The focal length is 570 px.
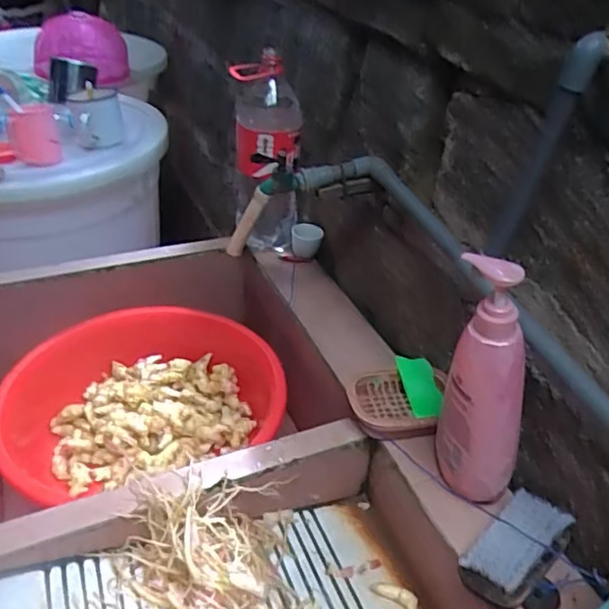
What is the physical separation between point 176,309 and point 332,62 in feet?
1.778

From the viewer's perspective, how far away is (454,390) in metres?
0.562

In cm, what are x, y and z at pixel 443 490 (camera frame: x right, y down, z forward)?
(15.6, 20.8, 63.4)

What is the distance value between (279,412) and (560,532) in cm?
49.1

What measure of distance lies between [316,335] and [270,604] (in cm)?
41.1

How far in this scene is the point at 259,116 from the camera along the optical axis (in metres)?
1.063

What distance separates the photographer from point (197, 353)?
1.047m

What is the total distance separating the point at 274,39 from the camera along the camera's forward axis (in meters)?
1.332

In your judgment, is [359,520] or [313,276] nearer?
[359,520]

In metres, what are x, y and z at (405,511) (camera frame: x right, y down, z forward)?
(0.118, 0.242, 0.664)

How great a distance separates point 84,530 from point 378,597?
1.067ft

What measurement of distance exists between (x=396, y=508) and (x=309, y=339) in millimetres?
315

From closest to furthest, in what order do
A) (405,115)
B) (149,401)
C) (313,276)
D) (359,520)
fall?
(359,520)
(405,115)
(149,401)
(313,276)

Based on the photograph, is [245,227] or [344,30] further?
[344,30]

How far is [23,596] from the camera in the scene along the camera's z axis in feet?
1.828

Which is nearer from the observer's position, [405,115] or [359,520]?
[359,520]

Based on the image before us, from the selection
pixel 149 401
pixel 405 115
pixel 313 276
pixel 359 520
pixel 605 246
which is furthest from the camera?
pixel 313 276

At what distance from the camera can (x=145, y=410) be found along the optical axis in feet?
3.048

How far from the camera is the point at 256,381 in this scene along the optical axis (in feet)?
3.264

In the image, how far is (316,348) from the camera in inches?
34.95

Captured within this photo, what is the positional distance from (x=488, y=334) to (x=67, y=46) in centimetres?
205.4

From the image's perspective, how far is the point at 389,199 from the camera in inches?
33.65

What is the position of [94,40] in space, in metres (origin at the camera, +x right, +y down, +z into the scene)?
(-0.728, -0.912, 2.006)
